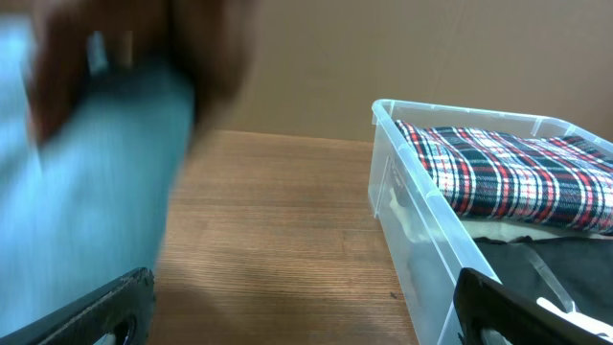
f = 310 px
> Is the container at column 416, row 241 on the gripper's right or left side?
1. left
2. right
2.
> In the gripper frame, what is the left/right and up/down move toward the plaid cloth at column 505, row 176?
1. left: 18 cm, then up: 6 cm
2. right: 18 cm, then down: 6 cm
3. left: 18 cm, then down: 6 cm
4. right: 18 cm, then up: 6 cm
2.
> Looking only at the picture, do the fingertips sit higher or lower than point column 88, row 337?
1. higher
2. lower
1.
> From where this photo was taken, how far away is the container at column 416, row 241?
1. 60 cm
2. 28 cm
2.
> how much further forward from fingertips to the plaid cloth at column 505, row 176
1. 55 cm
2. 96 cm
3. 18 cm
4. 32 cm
3.
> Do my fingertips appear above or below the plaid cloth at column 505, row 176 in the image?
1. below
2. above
1.
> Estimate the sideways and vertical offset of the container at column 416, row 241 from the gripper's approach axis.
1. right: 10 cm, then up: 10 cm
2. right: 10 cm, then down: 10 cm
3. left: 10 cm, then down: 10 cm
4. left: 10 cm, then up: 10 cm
2.
